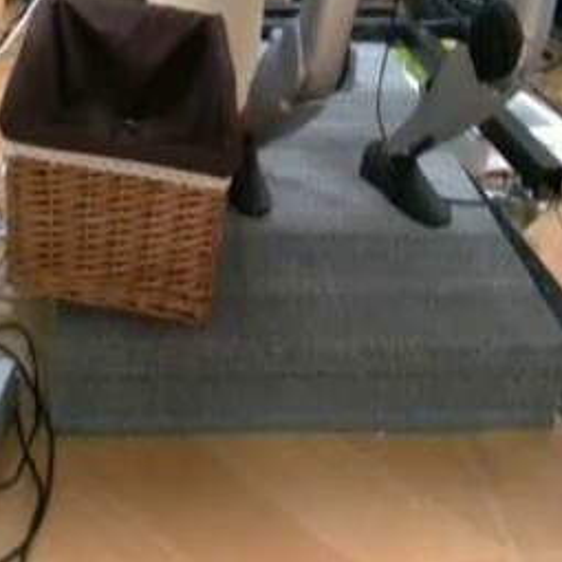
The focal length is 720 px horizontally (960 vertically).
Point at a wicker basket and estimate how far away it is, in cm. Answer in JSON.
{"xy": [120, 234], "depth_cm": 100.1}
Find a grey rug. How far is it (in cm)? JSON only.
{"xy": [360, 318], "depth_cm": 108.7}
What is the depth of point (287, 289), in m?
1.13
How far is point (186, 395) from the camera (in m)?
1.04
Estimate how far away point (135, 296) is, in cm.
104.5
